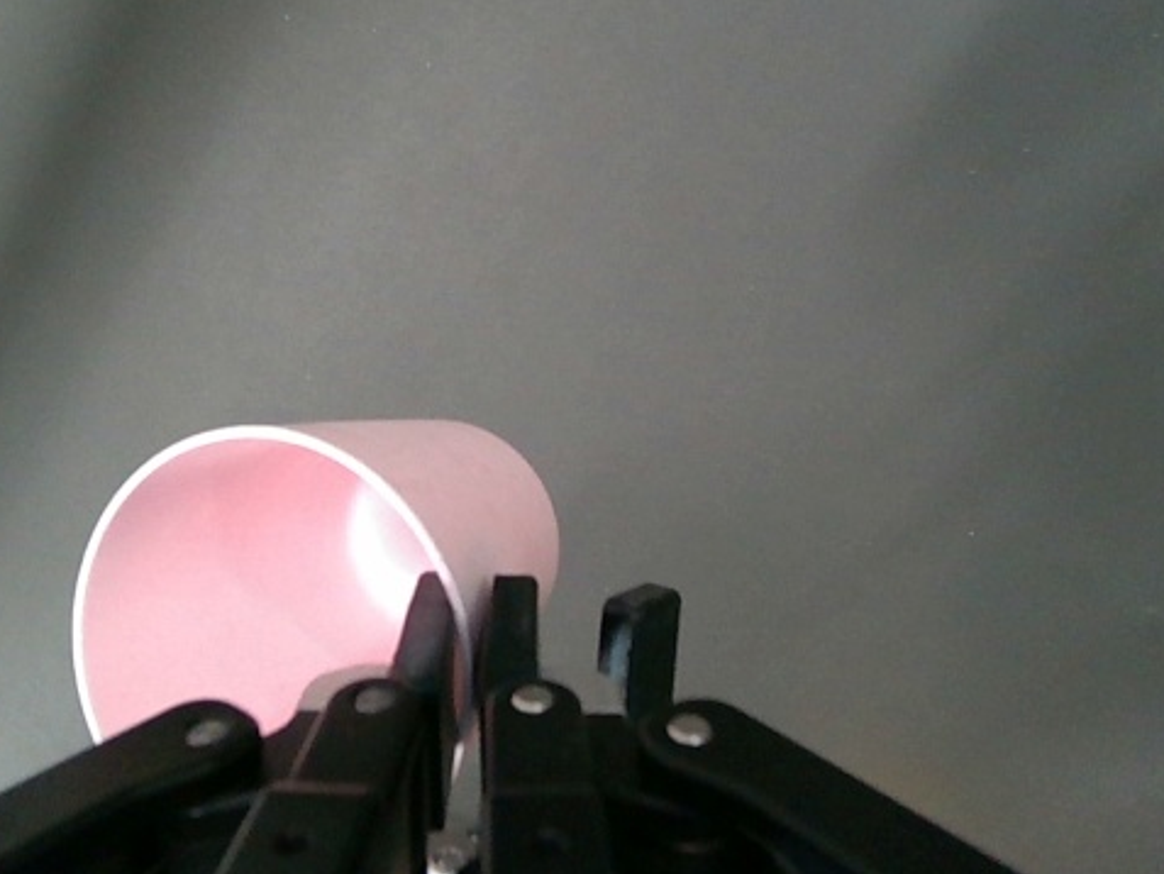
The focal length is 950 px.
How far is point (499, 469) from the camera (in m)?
0.203
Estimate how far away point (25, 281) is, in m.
0.685
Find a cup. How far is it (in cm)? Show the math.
Position in the image: (272, 577)
Endpoints: (76, 586), (556, 565)
Size in pixels = √((556 - 76)² + (586 - 565)²) = 480 px
Real size ≈ 9.6 cm
Distance = focal length × real size / size in pixels = 950 × 9.6 / 480 = 19.0 cm
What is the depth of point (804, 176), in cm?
52.4
